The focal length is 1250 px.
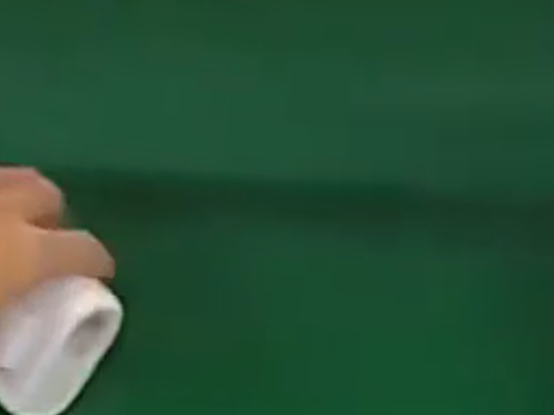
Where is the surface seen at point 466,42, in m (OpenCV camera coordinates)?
(0.107, -0.094, 0.712)

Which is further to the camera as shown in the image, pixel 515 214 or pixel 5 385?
pixel 515 214

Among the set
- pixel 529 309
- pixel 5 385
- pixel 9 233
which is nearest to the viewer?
pixel 9 233

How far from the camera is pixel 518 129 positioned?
2.262ft

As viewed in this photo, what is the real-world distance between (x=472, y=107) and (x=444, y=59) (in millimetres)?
33

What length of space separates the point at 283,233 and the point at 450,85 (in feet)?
0.413

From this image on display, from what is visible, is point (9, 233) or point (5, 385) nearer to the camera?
point (9, 233)

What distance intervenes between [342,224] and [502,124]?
10.5 centimetres

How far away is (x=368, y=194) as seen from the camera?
2.329 ft

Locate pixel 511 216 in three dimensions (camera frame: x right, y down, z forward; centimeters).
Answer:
(12.7, 0.4, 68.3)

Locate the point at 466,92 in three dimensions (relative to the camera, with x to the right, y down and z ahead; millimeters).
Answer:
(106, -65, 704)

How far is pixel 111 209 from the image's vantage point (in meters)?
0.716

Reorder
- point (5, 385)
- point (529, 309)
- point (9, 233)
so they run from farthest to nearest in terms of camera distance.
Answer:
1. point (529, 309)
2. point (5, 385)
3. point (9, 233)

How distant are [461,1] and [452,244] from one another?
0.143 m

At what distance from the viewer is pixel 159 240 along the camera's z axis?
2.334 feet

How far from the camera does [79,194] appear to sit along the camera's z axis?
2.353ft

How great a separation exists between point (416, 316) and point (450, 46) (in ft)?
0.508

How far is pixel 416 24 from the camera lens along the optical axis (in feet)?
2.371

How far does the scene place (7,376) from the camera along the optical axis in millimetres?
545

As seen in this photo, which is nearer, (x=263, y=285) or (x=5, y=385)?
(x=5, y=385)

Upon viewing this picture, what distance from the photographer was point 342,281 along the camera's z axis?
699mm

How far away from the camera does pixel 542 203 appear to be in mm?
676

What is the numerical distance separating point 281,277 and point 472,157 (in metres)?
0.125
